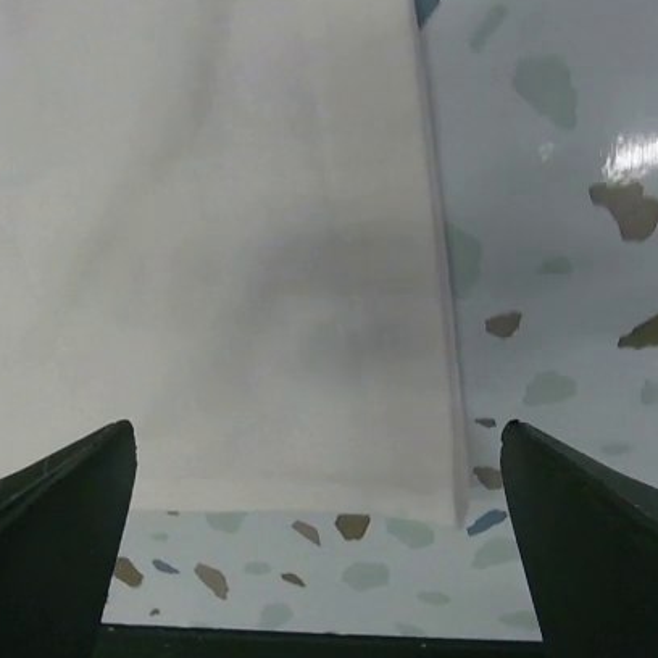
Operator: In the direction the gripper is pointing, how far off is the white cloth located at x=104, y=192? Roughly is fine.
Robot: About 7 centimetres
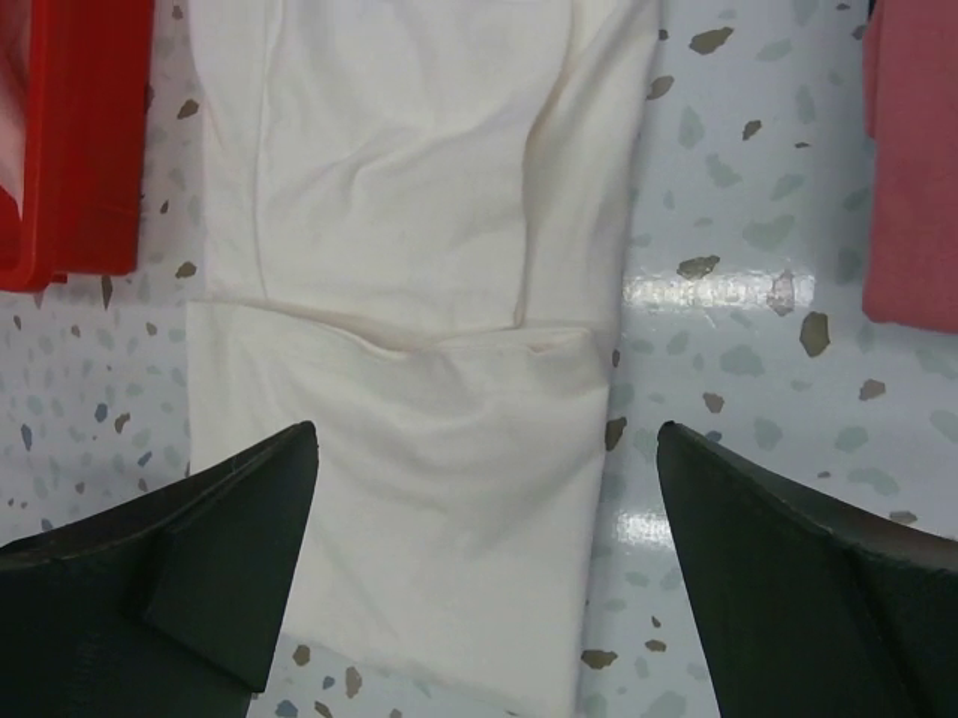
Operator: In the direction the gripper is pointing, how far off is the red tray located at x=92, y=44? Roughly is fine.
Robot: About 30 centimetres
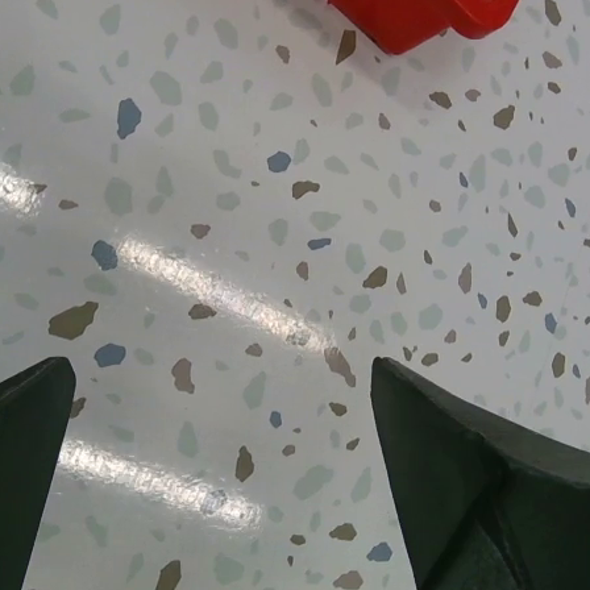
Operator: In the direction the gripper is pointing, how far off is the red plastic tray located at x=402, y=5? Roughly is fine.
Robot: About 22 centimetres
